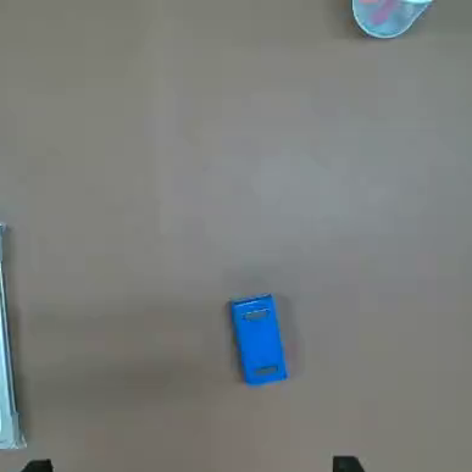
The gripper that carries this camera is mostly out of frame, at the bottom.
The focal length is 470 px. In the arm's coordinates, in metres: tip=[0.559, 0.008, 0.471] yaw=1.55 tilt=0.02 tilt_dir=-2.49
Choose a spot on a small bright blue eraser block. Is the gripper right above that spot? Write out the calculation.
Small bright blue eraser block: pixel (255, 320)
Where the gripper would land: (223, 301)
Gap right in the picture ≈ 0.040 m
Gap up in the picture ≈ -0.020 m
Picture right, in the arm's axes = (cos(yaw), sin(yaw)) = (cos(1.55), sin(1.55)) = (0.021, 1.000)
Picture up, in the arm's axes = (-sin(yaw), cos(yaw)) = (-1.000, 0.021)
Move = gap right · picture right + gap up · picture up = 0.040 · (0.021, 1.000) + (-0.020) · (-1.000, 0.021) = (0.021, 0.040) m
Target = tip + move = (0.559, 0.008) + (0.021, 0.040) = (0.580, 0.048) m
Distance to move = √(0.021² + 0.040²) = 0.045 m
Lined up (within 0.02 m)? 0.045 ≥ 0.02, so no
